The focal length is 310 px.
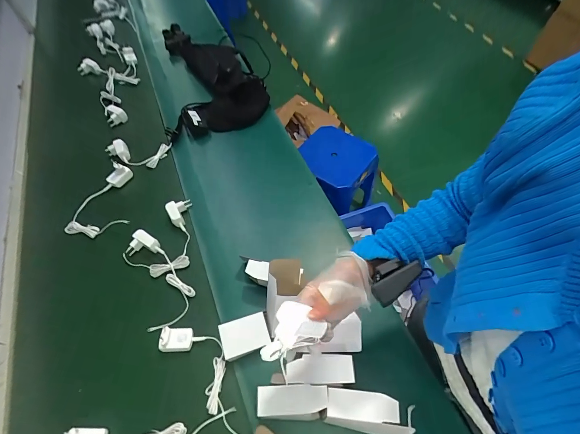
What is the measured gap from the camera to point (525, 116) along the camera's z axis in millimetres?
237

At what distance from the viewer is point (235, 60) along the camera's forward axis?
1204 millimetres

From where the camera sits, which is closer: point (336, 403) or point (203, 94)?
point (336, 403)

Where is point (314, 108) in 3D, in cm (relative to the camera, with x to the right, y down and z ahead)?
(16.1, -72.8, 205.6)

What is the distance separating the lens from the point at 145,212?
2.592 feet

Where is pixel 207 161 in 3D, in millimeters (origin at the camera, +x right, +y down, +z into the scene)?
(-267, -179, 991)

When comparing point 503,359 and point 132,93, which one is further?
point 132,93

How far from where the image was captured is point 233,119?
0.962m

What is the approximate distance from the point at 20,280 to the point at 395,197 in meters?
1.637

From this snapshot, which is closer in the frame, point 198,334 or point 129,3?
point 198,334

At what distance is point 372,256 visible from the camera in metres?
0.413

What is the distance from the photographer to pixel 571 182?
216 millimetres

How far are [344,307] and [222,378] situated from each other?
32.3 centimetres

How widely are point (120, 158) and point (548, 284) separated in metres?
0.977

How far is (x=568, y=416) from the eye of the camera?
24.0cm

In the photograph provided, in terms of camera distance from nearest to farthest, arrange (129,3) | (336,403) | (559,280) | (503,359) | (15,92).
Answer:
(559,280) → (503,359) → (336,403) → (15,92) → (129,3)

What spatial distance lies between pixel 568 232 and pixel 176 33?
144.9 cm

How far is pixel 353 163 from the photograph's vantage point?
1260 millimetres

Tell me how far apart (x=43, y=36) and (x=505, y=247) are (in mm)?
2079

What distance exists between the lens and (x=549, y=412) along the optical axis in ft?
0.840

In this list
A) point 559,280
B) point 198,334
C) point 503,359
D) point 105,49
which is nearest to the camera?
point 559,280

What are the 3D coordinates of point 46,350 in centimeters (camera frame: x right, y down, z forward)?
(-50.8, 28.0, 63.9)

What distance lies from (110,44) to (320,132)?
3.112 ft
